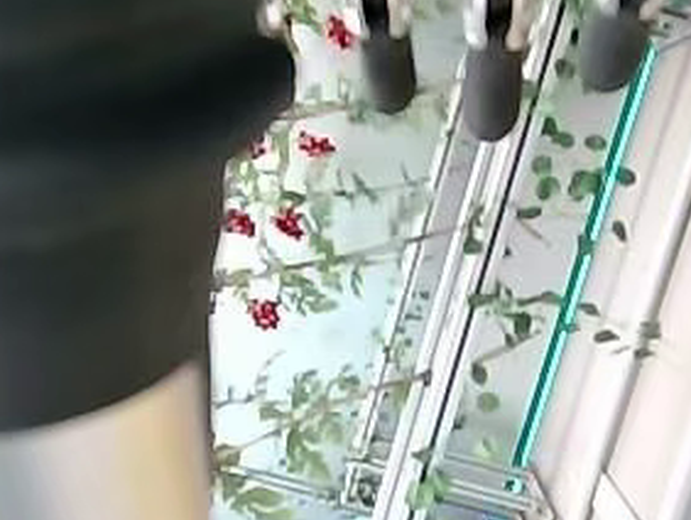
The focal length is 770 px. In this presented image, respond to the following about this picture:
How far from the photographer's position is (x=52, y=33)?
0.063 m

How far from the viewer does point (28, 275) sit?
0.244 feet

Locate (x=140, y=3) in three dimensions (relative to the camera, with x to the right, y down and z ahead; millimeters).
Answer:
(-16, -21, 65)

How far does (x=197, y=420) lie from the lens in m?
0.097

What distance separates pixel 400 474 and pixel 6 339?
82.0cm

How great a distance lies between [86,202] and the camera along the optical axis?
71mm

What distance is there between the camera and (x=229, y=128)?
7.6cm

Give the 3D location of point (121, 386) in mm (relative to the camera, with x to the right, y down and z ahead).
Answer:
(-25, 14, 86)

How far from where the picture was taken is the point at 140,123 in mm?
70

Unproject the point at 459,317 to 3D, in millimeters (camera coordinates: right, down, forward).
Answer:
(127, 64, 846)

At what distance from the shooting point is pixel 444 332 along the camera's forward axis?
871 millimetres

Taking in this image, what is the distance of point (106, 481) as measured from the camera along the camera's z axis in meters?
0.093

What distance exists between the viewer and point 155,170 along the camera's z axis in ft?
0.238

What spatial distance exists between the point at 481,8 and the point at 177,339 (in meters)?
0.114
